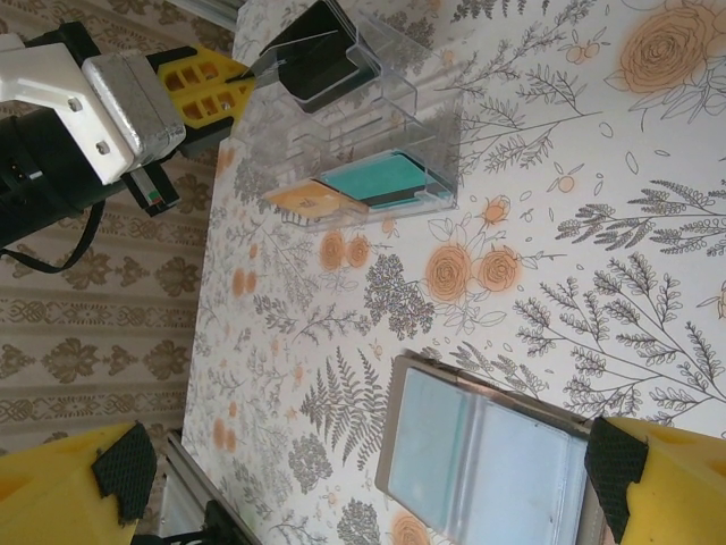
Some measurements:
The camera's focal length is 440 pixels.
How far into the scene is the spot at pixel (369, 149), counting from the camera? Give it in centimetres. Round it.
40cm.
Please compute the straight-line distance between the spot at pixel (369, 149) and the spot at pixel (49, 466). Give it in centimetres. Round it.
36cm
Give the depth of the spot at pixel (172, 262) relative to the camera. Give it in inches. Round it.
Its depth is about 29in.
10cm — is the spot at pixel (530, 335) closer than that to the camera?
no
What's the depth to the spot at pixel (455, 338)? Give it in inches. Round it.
Approximately 12in.
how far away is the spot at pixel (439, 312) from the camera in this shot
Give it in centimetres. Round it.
31cm, roughly.
